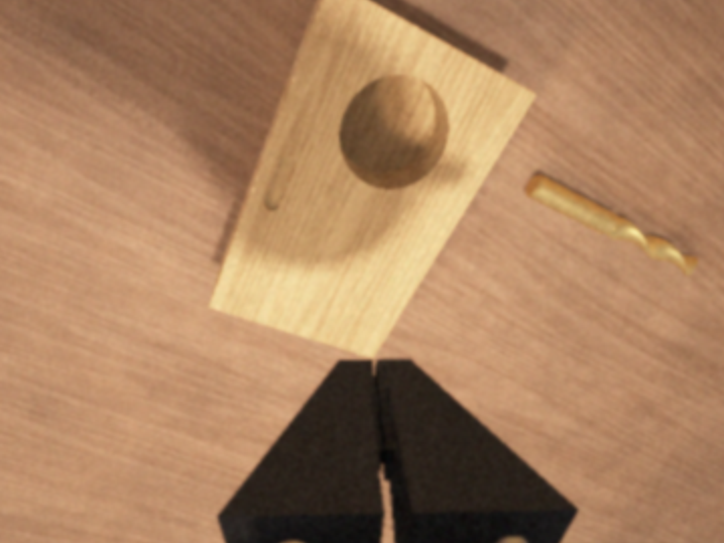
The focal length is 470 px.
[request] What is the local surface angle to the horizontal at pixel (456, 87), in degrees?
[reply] 0°
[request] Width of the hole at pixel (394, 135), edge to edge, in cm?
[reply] 4.5 cm
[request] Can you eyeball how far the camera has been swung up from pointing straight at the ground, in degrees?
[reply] 30°
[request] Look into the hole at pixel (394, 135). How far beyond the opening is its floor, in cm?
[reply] 2.4 cm
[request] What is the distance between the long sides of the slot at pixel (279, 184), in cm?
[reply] 0.7 cm
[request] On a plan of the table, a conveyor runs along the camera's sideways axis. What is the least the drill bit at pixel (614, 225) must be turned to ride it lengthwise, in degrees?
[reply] 27°
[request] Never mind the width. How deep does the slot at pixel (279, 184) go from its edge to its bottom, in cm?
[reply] 0.3 cm
